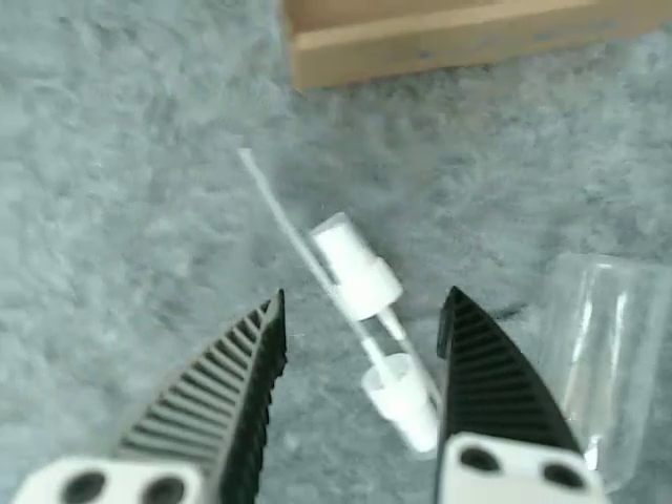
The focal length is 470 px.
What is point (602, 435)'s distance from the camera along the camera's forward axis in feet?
0.698

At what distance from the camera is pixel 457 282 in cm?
20.8

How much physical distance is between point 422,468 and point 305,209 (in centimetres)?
12.4

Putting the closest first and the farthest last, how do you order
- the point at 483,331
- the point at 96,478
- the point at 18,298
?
the point at 96,478 → the point at 483,331 → the point at 18,298

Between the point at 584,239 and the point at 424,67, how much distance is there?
0.339 ft

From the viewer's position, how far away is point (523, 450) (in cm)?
7.6

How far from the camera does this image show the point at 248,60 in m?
0.203

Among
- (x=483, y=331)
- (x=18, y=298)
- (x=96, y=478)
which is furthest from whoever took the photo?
(x=18, y=298)

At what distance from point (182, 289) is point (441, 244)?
0.371 feet

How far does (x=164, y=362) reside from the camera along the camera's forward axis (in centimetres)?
20.0

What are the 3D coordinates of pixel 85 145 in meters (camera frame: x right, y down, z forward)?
(-0.104, -0.045, 0.199)

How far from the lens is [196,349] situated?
0.201 m

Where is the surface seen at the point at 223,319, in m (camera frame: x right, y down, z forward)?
(-0.047, 0.028, 0.201)

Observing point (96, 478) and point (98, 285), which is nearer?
point (96, 478)

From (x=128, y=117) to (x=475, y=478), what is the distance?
19.1cm

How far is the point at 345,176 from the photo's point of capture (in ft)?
0.672

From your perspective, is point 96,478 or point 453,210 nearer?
point 96,478

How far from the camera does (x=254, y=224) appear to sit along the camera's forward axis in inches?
7.97

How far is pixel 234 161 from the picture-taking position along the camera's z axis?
0.202 meters

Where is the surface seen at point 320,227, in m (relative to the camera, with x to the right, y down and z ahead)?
(-0.006, -0.011, 0.196)

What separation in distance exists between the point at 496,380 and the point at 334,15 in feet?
0.558
